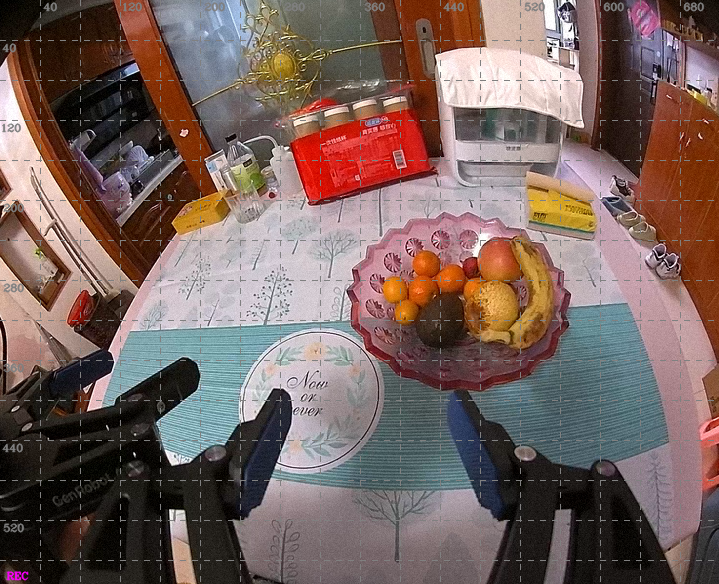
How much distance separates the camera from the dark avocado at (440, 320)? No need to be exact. It's about 34 centimetres away.
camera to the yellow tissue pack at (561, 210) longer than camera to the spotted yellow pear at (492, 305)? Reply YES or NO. YES.
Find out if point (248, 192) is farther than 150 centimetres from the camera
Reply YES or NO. NO.
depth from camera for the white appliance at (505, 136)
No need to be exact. It's 48 centimetres away.
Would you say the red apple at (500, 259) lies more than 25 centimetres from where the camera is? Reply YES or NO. YES.
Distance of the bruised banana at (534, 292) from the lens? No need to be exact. It's about 29 centimetres away.
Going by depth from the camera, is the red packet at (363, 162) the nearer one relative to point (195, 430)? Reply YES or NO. NO.
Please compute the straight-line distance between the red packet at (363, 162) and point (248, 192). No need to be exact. I'd say 28 centimetres.
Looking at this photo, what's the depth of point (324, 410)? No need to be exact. Roughly 35 centimetres.
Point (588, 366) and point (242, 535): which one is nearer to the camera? The nearer one is point (242, 535).
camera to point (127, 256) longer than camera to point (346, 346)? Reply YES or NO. YES.
